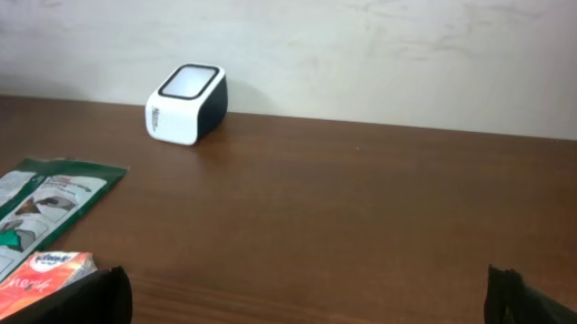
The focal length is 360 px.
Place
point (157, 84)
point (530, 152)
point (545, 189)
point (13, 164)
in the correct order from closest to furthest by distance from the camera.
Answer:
point (545, 189) < point (13, 164) < point (530, 152) < point (157, 84)

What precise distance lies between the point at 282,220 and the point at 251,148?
0.176 metres

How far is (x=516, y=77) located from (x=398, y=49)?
18.7 cm

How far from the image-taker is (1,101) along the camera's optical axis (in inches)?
27.52

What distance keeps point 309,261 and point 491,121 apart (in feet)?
1.420

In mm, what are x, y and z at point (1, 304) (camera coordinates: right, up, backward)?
(-207, -103, -265)

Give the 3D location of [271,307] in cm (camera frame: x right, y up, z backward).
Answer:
(-1.3, -11.8, -29.1)

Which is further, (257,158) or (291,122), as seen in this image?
(291,122)

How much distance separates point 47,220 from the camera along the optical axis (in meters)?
0.361

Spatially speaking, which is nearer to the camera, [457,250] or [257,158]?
[457,250]

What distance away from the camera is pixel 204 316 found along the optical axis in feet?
0.934

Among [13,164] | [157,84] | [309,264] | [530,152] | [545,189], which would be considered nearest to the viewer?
[309,264]

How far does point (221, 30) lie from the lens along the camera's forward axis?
59.3 cm

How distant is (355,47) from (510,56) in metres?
0.234

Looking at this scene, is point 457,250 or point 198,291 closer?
point 198,291

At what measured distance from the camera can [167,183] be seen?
0.453m

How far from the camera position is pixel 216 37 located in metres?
0.599

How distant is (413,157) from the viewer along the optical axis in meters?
0.514

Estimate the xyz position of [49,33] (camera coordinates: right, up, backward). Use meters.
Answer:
(-0.428, 0.230, -0.651)

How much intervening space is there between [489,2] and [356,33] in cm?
19.2

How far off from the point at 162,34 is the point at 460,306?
23.02 inches

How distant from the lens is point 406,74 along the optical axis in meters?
0.574

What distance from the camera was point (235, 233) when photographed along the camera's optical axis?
37.1cm
